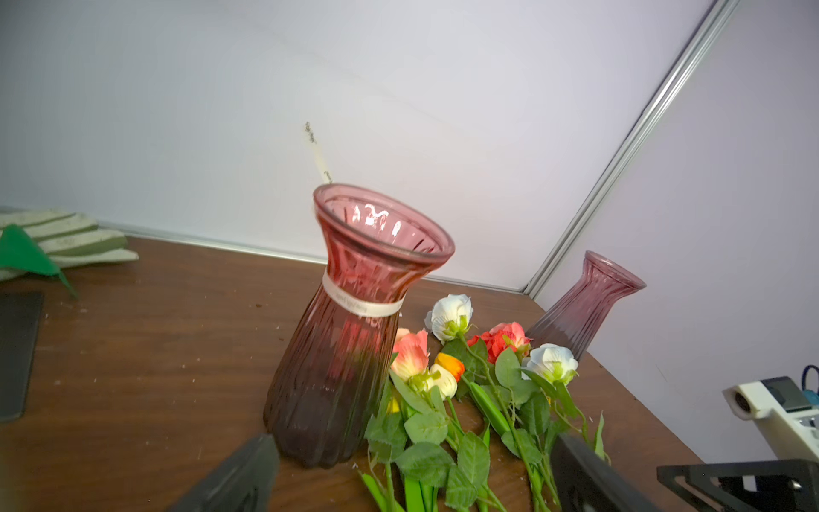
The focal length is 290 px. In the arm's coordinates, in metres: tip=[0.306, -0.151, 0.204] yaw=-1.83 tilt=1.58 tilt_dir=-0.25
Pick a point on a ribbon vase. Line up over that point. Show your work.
Ribbon vase: pixel (349, 338)
Spot straight below the gripper: below the picture
Offset right in the picture ≈ -0.025 m
Offset up in the picture ≈ 0.101 m
Picture right, in the arm's axes = (cos(yaw), sin(yaw)) = (cos(-1.83), sin(-1.83)) = (-0.256, -0.967)
Picture up, in the arm's axes = (-sin(yaw), cos(yaw)) = (0.967, -0.256)
Move = offset right × picture right + offset up × picture up = -0.025 × (-0.256, -0.967) + 0.101 × (0.967, -0.256) = (0.104, -0.002) m
New position = tip + move = (0.306, -0.151) + (0.104, -0.002) = (0.410, -0.153) m
Length of the move = √(0.104² + (-0.002)²) = 0.104 m
Lined up already (within 0.02 m)? 0.104 ≥ 0.02, so no
